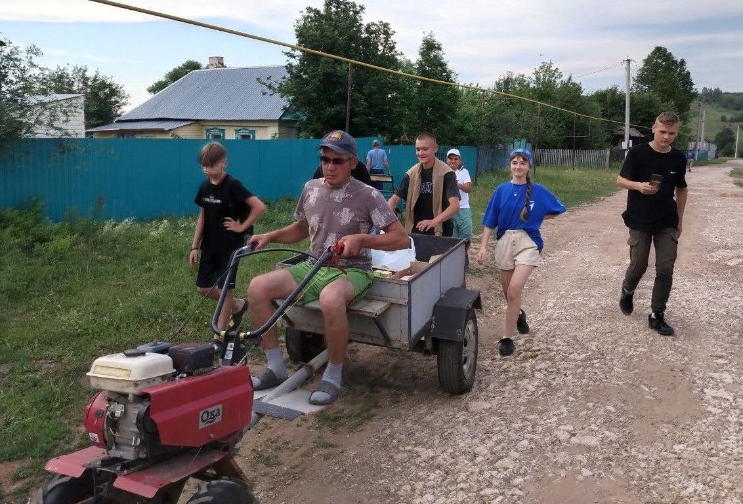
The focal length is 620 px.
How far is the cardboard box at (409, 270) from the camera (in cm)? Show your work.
Opposite edges: (395, 278), (428, 262)
Real span ~ 32.6 cm
Span in pixels = sqrt((428 - 395)**2 + (278 - 262)**2) = 37 px
Depth = focal length * real span / span in pixels = 620 * 32.6 / 37 = 546.3 cm
